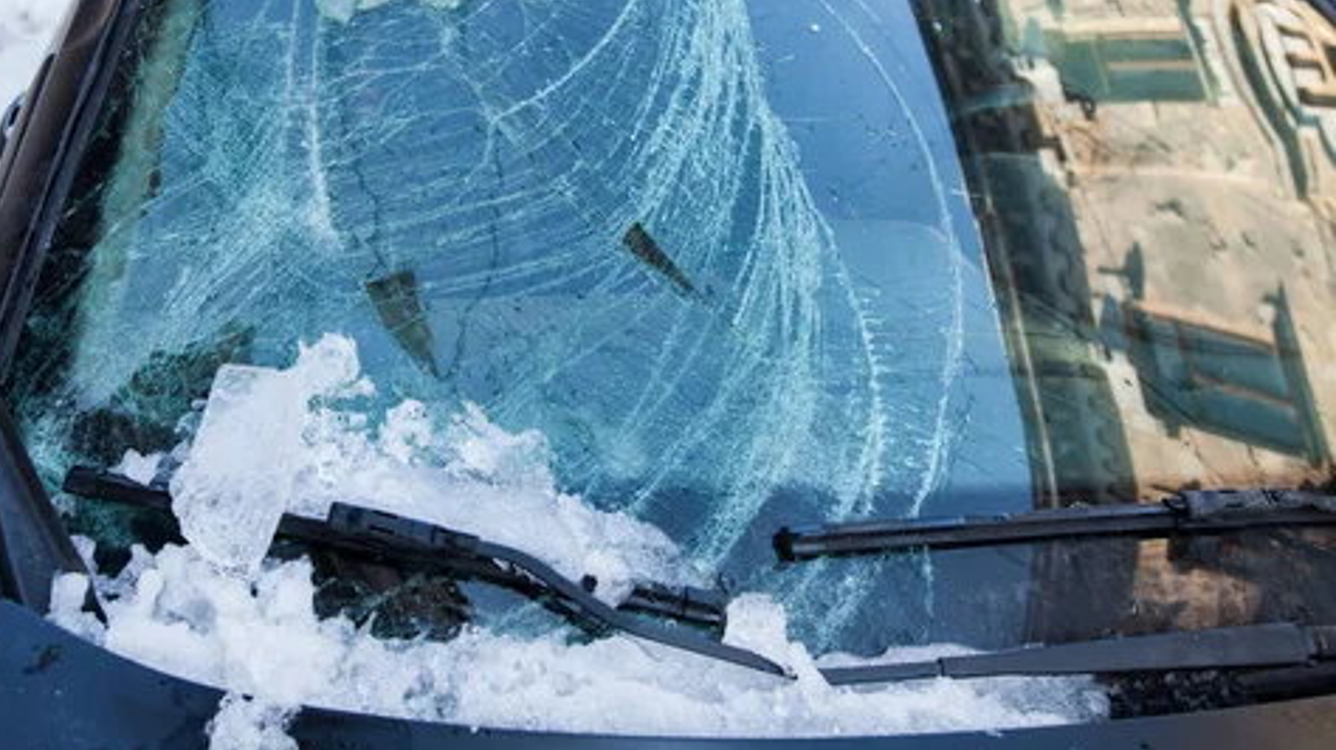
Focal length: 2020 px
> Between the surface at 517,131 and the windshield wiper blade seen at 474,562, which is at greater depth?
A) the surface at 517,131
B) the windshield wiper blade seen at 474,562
A) the surface at 517,131
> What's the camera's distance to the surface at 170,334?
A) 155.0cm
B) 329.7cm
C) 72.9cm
A) 155.0cm
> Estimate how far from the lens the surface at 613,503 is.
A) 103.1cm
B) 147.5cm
B) 147.5cm
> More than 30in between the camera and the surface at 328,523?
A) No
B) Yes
B) Yes
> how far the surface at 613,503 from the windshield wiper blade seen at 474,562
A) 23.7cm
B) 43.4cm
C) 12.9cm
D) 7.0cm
C) 12.9cm
